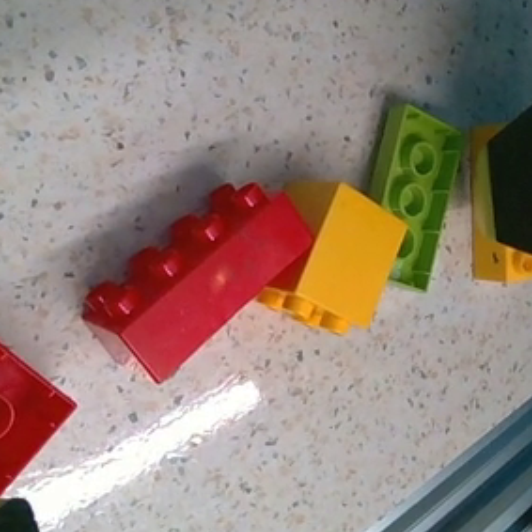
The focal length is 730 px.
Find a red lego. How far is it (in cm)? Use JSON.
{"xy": [183, 290], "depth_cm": 19.8}
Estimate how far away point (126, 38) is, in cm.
21.5
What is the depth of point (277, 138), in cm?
24.8
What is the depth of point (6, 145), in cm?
19.8
